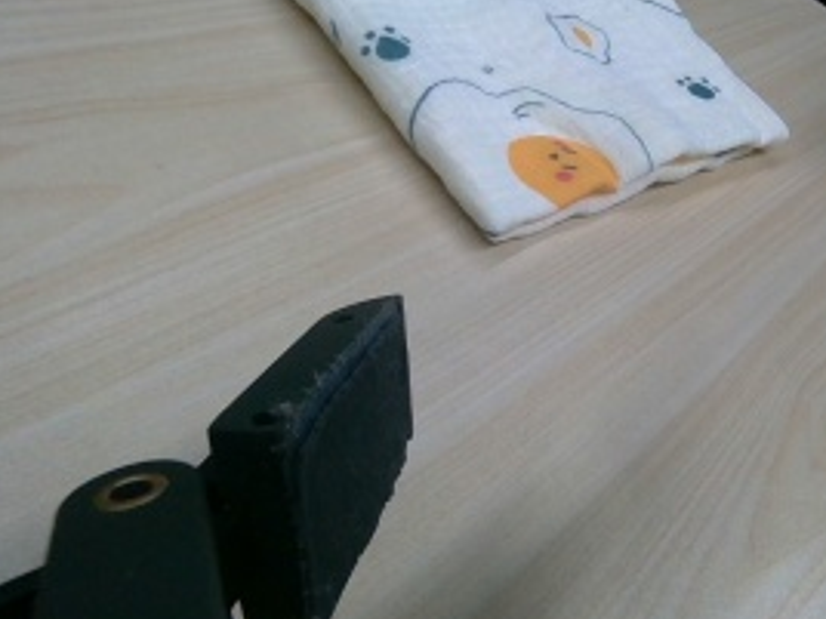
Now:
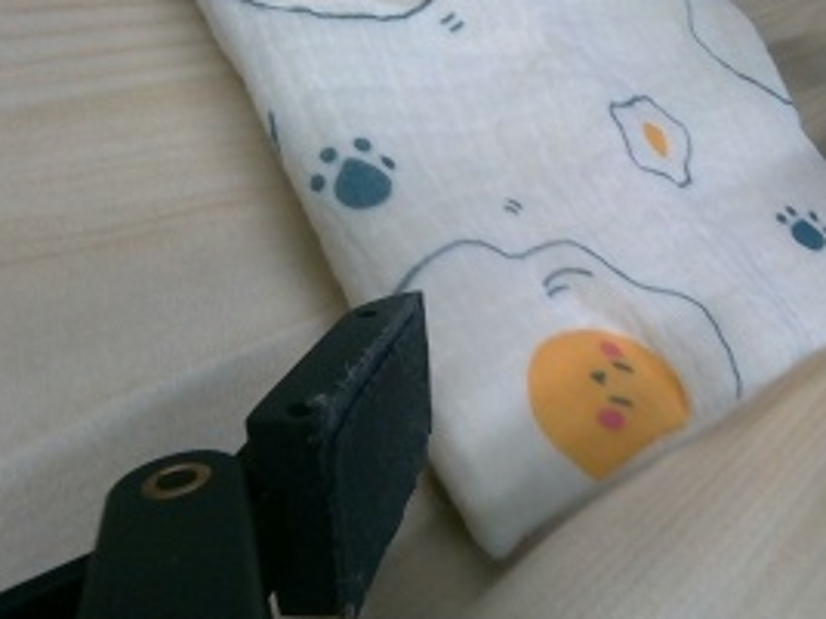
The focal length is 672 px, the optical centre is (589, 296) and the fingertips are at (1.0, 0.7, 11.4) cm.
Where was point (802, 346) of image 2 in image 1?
[693, 141]
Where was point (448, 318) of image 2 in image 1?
[451, 112]
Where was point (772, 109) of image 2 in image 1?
[668, 19]
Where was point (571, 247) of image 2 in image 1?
[529, 91]
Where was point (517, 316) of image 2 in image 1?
[497, 123]
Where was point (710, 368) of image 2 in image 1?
[629, 150]
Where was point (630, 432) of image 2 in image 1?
[578, 183]
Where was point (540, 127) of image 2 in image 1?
[501, 27]
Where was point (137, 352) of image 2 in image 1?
[271, 146]
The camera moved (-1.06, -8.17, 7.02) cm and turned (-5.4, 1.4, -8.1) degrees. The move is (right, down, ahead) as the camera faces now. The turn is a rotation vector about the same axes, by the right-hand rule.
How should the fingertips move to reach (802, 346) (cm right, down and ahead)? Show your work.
Same point in image 1: (693, 141)
Lens distortion: small
Without the rotation = (693, 141) rotated by (5.4, -1.4, 8.1) degrees = (704, 89)
Disparity in y = 89 - 346 = -257 px
Pixels from centre = 89 - 296 = -207 px
Depth = (focal length × move down - pixels from centre × move ahead) / disparity = (672 × (-8.17) - (-207) × 7.02) / (-257) = (-5490.24 - (-1453.14)) / (-257) = -4037.1 / (-257) = 15.7 cm
Right of the camera = (x - centre x) × depth / focal length = (802 - 589) × 15.7 / 672 = 5.0 cm
Down from the camera = (y - centre y) × depth / focal length = (346 - 296) × 15.7 / 672 = 1.2 cm
From the fingertips = (right, down, depth) - fingertips = (5.0, 1.2, 15.7) - (1.0, 0.7, 11.4) = (4.0, 0.5, 4.3) cm
Between the fingers? no
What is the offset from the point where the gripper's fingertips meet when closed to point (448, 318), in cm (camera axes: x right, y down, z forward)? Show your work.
Same point in image 1: (451, 112)
Lens distortion: small
Without the rotation = (451, 112) rotated by (5.4, -1.4, 8.1) degrees = (462, 21)
Disparity in y = 21 - 318 = -297 px
Pixels from centre = 21 - 296 = -275 px
Depth = (focal length × move down - pixels from centre × move ahead) / disparity = (672 × (-8.17) - (-275) × 7.02) / (-297) = (-5490.24 - (-1930.5)) / (-297) = -3559.74 / (-297) = 12.0 cm
Right of the camera = (x - centre x) × depth / focal length = (448 - 589) × 12.0 / 672 = -2.5 cm
Down from the camera = (y - centre y) × depth / focal length = (318 - 296) × 12.0 / 672 = 0.4 cm
From the fingertips = (right, down, depth) - fingertips = (-2.5, 0.4, 12.0) - (1.0, 0.7, 11.4) = (-3.5, -0.3, 0.6) cm
Between the fingers? maybe
